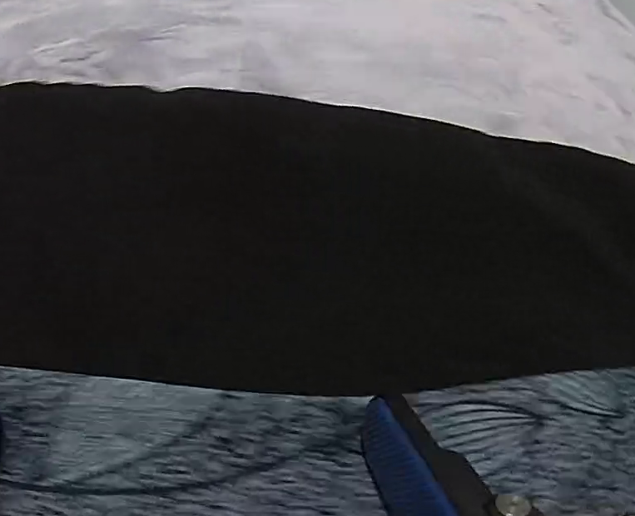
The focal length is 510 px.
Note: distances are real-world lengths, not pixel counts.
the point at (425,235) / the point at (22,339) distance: 112mm.
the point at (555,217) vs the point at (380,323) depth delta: 29mm.
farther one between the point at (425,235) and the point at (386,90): The point at (386,90).
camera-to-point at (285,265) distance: 133mm.
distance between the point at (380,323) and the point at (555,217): 76mm.
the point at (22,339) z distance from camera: 108mm.
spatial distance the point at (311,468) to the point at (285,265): 53mm.
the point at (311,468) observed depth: 102mm.
